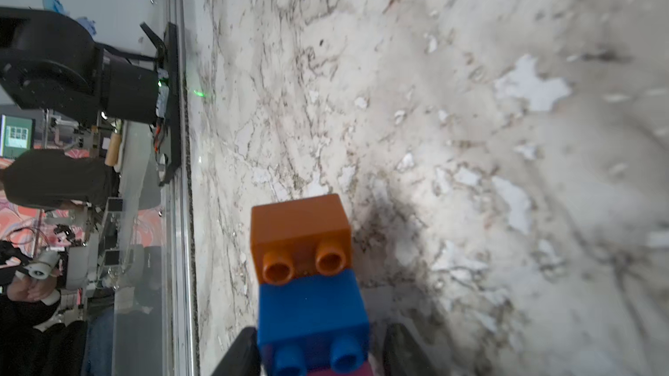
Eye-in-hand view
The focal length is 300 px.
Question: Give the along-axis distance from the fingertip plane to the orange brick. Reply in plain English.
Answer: Approx. 1.0 cm.

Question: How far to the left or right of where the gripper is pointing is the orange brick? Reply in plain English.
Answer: 0.4 cm left to line up with the orange brick.

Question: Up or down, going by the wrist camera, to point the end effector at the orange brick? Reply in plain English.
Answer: Move the hand up.

